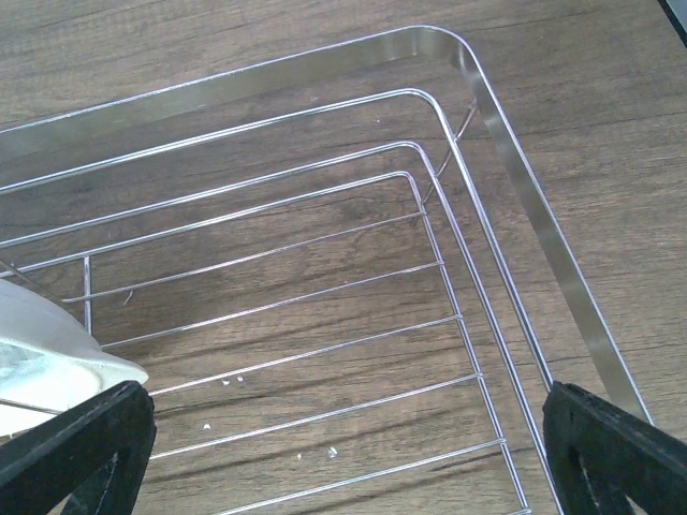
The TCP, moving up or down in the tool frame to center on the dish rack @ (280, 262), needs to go 1.6 in down.
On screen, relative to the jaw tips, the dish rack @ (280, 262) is higher.
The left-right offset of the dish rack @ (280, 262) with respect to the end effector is 1.6 in to the left.
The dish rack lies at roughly 10.1 in from the camera.
